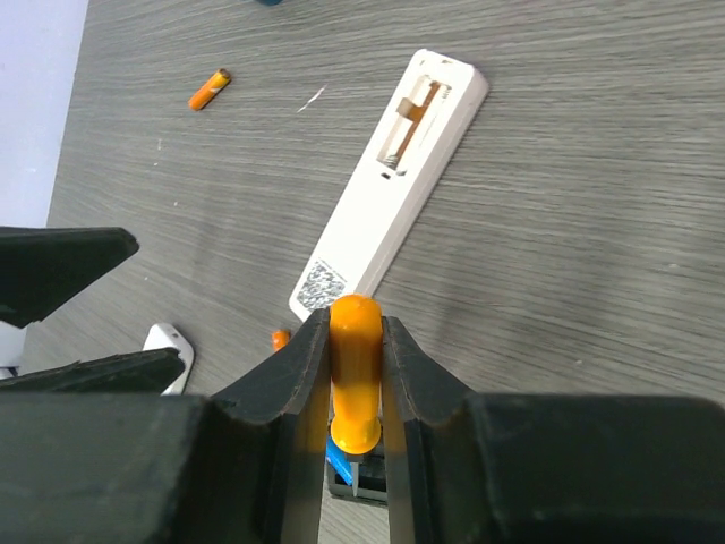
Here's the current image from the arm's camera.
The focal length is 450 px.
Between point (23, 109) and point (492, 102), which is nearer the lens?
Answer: Point (492, 102)
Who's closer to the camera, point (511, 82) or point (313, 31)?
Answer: Point (511, 82)
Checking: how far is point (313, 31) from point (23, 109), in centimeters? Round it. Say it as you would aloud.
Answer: Forty-seven centimetres
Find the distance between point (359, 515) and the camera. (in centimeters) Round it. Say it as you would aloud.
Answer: Twenty-three centimetres
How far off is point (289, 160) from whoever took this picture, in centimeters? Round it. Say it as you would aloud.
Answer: Twenty-nine centimetres
